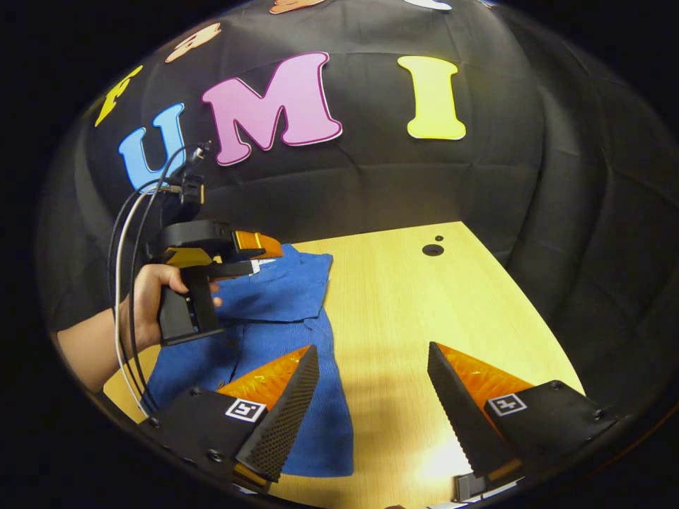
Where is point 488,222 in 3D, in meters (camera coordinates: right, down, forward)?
(0.502, -0.130, 0.642)

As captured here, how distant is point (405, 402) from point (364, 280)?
1.031ft

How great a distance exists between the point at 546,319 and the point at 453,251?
0.561 m

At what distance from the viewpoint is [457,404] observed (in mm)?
74

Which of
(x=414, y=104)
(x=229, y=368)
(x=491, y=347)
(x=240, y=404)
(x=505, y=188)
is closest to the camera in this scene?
(x=240, y=404)

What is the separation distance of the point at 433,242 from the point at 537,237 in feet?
1.427

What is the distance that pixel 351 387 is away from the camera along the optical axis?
0.281 metres

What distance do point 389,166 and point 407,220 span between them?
202 mm

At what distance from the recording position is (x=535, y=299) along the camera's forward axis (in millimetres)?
610

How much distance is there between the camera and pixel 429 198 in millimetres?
602

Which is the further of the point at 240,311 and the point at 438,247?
the point at 438,247

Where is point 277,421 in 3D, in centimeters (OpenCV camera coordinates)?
(-2.8, 7.6, 6.5)

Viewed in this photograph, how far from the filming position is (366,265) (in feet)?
1.807

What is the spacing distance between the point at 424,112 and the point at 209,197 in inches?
26.16

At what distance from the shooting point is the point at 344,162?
53.7 cm

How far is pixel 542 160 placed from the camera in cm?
44.7

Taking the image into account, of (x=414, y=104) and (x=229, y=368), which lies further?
(x=414, y=104)

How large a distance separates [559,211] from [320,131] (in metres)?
0.766

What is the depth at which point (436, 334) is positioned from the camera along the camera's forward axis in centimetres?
33.4

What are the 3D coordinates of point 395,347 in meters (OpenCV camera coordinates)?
(0.087, 0.173, 0.333)

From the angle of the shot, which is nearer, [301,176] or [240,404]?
[240,404]

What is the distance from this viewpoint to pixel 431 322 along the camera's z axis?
360 millimetres

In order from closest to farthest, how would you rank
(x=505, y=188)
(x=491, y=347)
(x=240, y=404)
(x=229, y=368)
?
(x=240, y=404) → (x=491, y=347) → (x=229, y=368) → (x=505, y=188)
